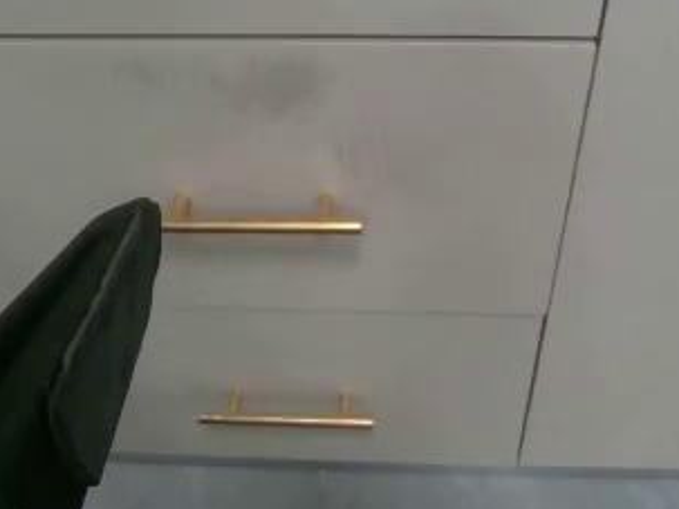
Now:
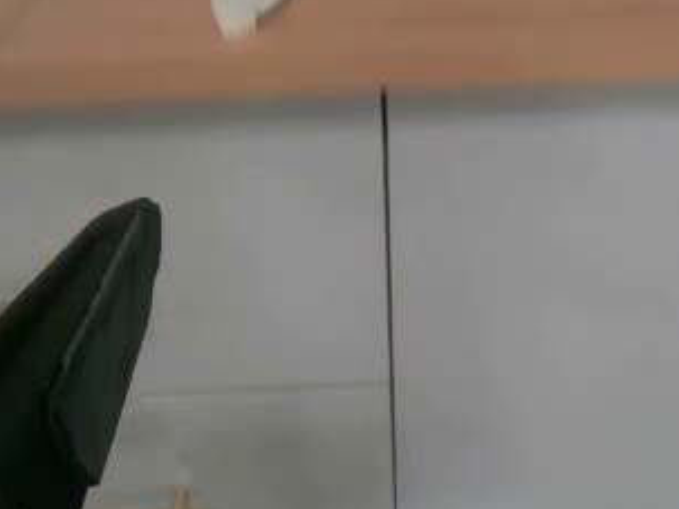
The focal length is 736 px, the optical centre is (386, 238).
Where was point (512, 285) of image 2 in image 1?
out of view
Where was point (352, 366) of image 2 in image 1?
[551, 23]
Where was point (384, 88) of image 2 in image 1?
out of view
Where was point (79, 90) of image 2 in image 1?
out of view
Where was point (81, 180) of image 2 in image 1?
out of view
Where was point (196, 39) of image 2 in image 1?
out of view
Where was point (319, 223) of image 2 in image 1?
out of view
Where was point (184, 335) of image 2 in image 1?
out of view
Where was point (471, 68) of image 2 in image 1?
out of view
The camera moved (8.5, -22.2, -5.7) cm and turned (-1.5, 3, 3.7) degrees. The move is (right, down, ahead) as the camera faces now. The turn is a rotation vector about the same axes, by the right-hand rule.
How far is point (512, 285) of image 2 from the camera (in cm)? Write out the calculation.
Same point in image 1: out of view, so can't triangulate
Depth ≈ 43.1 cm
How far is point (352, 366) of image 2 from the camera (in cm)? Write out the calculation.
Same point in image 1: (551, 23)
Lens distortion: small
Corrected for the turn = (551, 23) rotated by (1.5, -3, -3.7) degrees = (497, -5)
Disparity in y = -5 − 366 = -371 px
Pixels from centre = -5 − 238 = -243 px
Depth = (focal length × move down − pixels from centre × move ahead) / disparity = (736 × (-22.2) − (-243) × (-5.7)) / (-371) = (-16339.2 − 1385.1) / (-371) = -17724.3 / (-371) = 47.8 cm
